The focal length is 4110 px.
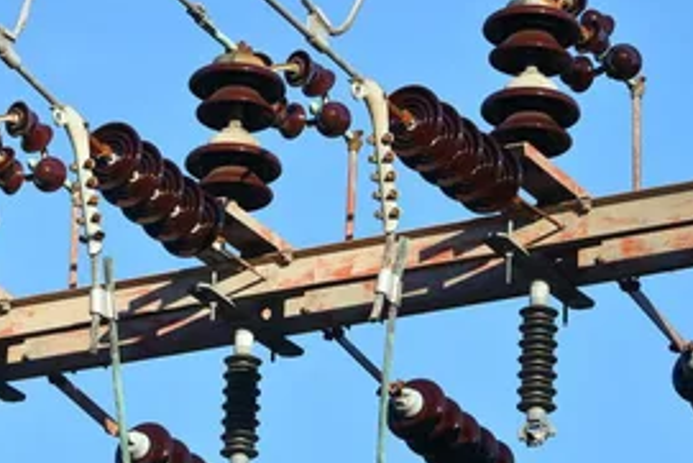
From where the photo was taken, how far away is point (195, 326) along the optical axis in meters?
16.9

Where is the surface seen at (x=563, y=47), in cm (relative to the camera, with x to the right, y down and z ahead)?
(90, -76, 1709)

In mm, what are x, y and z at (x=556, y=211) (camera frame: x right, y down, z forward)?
(823, -80, 16151)

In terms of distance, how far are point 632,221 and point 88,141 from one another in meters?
2.31

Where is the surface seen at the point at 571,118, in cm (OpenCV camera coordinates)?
(92, -46, 1683)

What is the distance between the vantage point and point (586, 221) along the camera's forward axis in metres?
16.0

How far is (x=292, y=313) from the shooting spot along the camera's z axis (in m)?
16.6

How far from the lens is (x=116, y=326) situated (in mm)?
16678

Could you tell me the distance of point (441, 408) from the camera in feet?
56.8

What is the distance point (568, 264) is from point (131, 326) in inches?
78.4

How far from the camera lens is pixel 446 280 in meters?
16.3

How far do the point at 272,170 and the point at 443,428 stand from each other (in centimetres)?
131

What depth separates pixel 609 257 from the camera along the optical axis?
16.0m

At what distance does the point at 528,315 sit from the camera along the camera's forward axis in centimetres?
1616

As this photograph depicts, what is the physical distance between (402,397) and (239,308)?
0.91 metres

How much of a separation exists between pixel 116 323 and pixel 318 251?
89cm

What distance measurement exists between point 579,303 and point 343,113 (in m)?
1.40

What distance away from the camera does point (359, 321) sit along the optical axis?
16.4 meters
